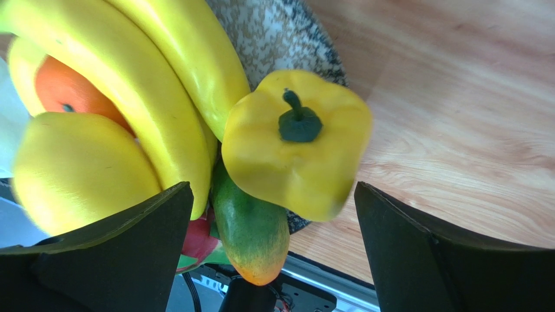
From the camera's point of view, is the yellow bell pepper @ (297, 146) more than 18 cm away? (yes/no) No.
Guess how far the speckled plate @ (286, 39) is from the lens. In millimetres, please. 161 mm.
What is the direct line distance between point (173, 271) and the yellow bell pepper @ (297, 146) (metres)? 0.077 m.
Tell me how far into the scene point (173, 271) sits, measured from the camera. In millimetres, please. 123 mm.
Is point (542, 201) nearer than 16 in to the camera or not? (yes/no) Yes.
